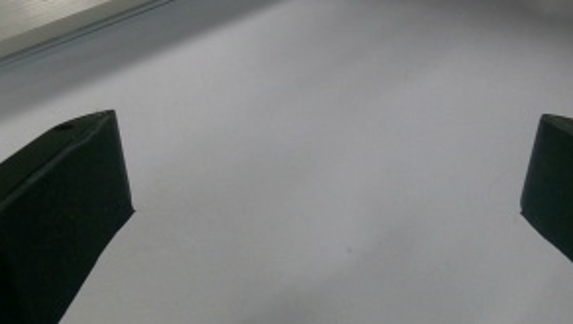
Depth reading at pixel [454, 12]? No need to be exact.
~10 inches.
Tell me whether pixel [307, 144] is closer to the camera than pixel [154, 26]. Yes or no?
Yes.
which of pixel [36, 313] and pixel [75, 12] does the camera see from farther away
Pixel [75, 12].
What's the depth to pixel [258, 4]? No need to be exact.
~11 inches.
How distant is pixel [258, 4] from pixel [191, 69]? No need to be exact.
~3 inches.
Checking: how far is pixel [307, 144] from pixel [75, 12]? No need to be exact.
~6 inches.
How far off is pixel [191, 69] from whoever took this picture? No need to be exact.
~9 inches.
